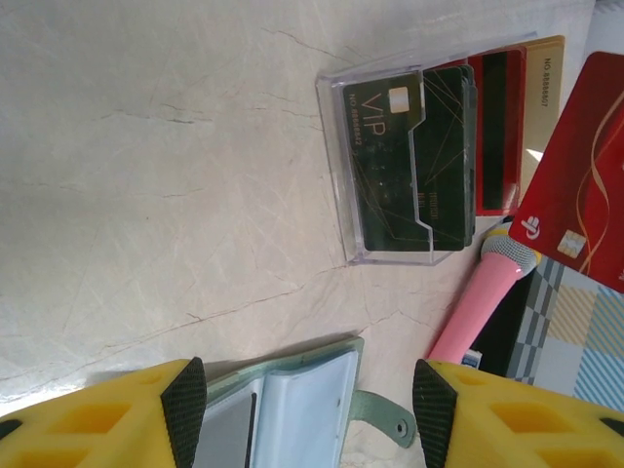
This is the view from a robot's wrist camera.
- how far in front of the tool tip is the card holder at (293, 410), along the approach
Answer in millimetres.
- 70mm
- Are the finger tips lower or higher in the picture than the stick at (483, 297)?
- lower
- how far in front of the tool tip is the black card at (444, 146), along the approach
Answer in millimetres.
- 113mm
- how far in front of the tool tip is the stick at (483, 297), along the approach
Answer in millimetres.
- 218mm
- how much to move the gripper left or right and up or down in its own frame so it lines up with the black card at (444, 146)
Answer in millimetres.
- right 65mm, up 31mm
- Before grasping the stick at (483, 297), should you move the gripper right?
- yes
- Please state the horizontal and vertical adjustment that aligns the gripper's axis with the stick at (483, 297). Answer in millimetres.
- right 161mm, down 131mm
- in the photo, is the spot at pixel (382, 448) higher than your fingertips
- no
